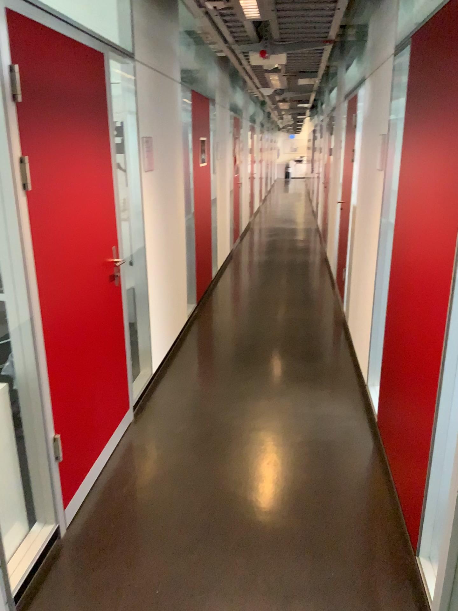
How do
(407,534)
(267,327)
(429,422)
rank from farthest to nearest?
1. (267,327)
2. (407,534)
3. (429,422)

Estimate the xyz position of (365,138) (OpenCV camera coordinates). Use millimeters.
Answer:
(910, -1065, 3381)

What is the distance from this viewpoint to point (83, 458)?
2.48 m

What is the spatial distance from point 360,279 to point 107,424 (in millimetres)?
1956

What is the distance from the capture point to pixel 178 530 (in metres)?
2.28

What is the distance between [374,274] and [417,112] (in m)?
1.27

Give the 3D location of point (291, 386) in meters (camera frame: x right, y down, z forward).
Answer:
(0.45, 0.63, 3.64)

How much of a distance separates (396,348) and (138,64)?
2396 millimetres

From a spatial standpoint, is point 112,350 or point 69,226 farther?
point 112,350

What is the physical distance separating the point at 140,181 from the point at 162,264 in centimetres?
77

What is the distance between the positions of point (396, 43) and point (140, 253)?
186 cm

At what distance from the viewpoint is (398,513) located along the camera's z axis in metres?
2.33

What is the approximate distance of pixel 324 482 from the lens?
2598 millimetres

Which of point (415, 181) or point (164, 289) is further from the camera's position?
point (164, 289)

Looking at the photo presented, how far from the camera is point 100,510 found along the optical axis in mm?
2408

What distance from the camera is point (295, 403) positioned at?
11.2ft

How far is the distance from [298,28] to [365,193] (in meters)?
1.15

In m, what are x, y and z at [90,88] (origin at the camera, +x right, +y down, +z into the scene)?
(-0.64, -0.98, 2.37)

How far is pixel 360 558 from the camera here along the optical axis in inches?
83.2

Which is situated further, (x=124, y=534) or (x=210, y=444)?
(x=210, y=444)

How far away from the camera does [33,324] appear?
200cm

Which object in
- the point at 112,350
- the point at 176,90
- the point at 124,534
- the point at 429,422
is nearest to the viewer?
the point at 429,422

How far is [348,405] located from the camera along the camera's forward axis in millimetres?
3359
